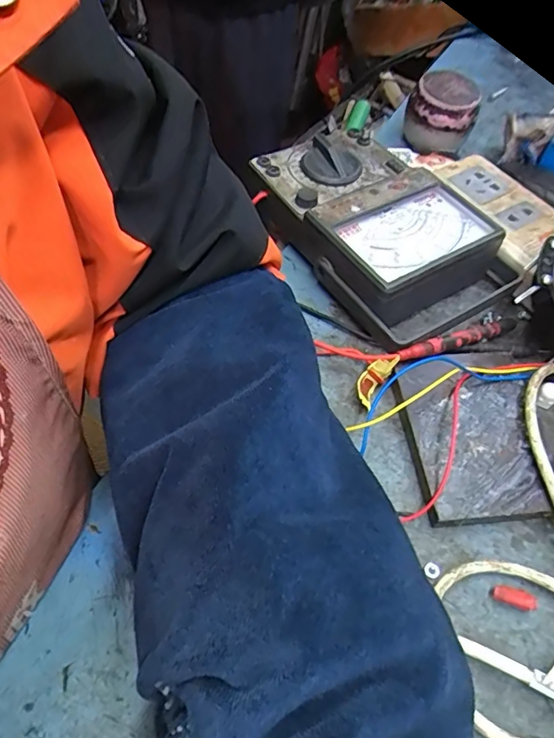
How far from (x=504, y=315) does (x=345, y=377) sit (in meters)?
0.13

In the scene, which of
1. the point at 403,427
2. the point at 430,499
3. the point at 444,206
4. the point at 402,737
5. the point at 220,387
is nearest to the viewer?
the point at 402,737

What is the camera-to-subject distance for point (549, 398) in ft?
1.05

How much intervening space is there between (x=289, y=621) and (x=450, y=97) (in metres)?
0.39

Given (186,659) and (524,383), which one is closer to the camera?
(186,659)

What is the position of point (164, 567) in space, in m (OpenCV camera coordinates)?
(-0.038, 0.067, 0.173)

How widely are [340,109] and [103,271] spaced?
53.4 cm

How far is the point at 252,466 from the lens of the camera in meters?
0.18

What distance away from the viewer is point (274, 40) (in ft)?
2.41

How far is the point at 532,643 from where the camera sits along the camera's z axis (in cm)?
24.9

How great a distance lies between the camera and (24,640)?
233 mm

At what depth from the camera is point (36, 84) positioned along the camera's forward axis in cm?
16.3

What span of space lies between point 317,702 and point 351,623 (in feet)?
0.08

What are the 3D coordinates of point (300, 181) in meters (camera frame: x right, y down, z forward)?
(0.017, -0.138, 0.378)

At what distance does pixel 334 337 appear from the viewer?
0.35m

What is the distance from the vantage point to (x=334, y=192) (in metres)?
0.37

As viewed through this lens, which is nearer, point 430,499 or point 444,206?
point 430,499

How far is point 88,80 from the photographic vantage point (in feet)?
0.56

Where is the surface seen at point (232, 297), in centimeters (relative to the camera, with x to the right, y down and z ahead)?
(-2.1, -3.3, 23.9)

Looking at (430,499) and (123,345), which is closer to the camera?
(123,345)

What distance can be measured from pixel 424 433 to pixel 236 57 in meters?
0.68

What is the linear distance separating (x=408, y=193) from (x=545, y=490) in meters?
0.22

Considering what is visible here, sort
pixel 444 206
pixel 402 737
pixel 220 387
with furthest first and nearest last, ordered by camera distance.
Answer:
pixel 444 206, pixel 220 387, pixel 402 737
